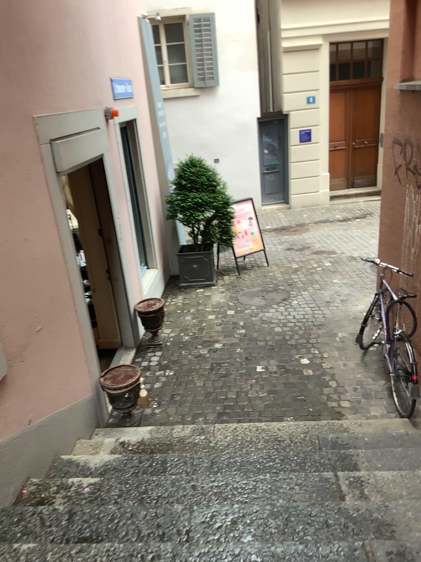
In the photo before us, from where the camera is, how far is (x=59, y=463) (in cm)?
300

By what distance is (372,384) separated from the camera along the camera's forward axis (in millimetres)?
4211

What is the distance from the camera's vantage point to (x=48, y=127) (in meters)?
3.22

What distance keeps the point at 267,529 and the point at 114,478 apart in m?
1.04

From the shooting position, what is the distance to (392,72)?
4.26 m

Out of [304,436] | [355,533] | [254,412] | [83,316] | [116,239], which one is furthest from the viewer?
[116,239]

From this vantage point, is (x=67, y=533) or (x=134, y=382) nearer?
(x=67, y=533)

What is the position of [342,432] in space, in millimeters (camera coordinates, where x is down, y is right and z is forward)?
(1134, 955, 3348)

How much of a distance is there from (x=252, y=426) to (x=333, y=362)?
1.49 meters

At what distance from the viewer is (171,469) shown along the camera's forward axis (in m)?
2.72

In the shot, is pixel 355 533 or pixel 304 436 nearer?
pixel 355 533

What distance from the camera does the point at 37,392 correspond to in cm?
287

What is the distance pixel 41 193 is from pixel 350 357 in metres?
3.36

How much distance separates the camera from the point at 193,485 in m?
2.49

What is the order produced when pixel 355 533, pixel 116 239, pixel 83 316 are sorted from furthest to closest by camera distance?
pixel 116 239
pixel 83 316
pixel 355 533

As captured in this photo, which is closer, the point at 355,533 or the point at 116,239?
the point at 355,533

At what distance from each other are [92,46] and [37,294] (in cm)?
267

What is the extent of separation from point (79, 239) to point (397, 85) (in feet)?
11.2

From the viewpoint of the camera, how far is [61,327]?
328 cm

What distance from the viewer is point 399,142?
4328mm

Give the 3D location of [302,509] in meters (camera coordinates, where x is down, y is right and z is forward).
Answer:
(1.08, 0.43, 2.15)

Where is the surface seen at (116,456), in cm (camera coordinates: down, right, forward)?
(118, -61, 302)

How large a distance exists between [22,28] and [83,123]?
97 cm
